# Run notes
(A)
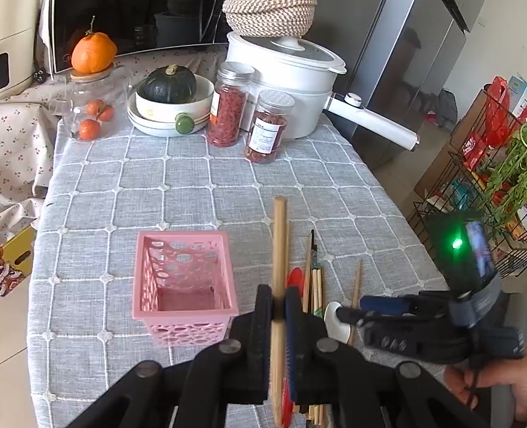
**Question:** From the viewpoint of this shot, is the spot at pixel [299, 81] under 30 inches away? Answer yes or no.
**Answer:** yes

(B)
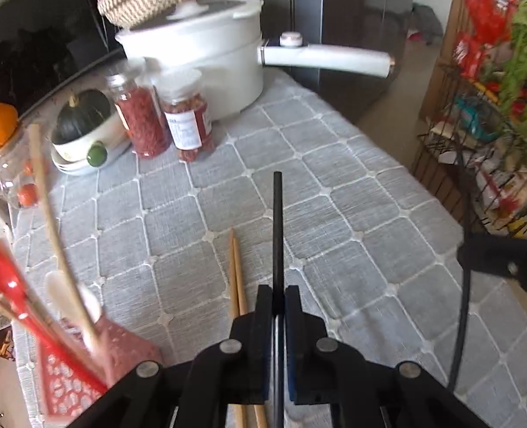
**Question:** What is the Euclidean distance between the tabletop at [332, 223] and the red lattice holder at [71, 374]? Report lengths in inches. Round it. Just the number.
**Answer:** 12

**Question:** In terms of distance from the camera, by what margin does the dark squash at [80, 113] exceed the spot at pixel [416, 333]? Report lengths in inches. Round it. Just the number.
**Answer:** 5

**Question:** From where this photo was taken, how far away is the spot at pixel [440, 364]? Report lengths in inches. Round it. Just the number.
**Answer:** 7

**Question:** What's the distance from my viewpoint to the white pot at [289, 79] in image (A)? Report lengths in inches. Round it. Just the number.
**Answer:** 16

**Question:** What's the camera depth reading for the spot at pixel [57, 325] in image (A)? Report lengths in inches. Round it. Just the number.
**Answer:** 8

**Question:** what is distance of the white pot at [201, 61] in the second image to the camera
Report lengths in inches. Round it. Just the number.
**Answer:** 12

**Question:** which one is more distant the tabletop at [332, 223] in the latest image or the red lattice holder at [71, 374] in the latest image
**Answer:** tabletop

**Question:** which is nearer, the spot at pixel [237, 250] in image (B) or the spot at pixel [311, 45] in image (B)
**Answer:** spot at pixel [237, 250] in image (B)

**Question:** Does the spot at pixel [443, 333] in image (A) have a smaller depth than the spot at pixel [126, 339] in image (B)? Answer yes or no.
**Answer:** yes

